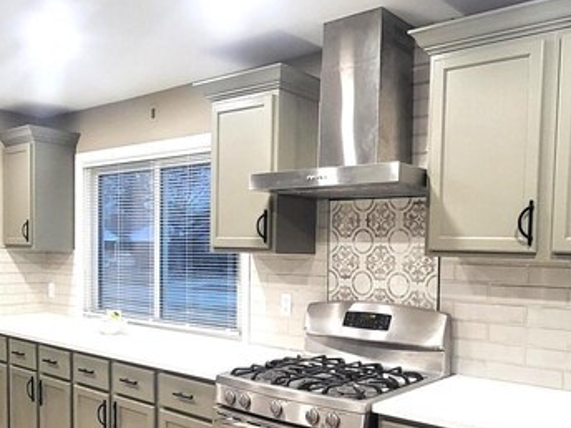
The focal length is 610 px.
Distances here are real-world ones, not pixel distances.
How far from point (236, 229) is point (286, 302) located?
49 cm

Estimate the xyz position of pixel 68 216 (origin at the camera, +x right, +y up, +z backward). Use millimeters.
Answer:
(-1581, -35, -4619)

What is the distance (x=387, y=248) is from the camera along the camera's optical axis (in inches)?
111

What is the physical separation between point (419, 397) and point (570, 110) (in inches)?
43.6

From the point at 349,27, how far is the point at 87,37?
1.26 m

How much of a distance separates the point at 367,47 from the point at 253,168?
2.62 feet

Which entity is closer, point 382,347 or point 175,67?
point 382,347

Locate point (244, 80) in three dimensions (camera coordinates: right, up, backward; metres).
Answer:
(-0.19, 0.63, -3.04)

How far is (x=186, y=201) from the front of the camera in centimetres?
399

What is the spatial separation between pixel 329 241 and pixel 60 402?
181 centimetres

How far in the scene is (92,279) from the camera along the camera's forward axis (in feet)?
15.1

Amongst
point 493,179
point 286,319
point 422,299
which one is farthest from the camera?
point 286,319

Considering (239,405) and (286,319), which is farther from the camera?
(286,319)

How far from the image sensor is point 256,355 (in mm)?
3117

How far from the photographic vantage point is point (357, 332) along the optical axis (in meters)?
2.78

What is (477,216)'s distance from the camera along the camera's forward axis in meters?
2.21

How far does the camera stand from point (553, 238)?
203 cm

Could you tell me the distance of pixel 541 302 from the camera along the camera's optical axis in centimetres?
234

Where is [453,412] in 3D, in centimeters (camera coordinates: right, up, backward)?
(56, -66, -194)

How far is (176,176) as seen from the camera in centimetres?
404

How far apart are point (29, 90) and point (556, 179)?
10.9ft

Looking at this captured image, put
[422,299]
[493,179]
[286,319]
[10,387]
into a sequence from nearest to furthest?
[493,179] → [422,299] → [286,319] → [10,387]

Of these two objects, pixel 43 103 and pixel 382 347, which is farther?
pixel 43 103
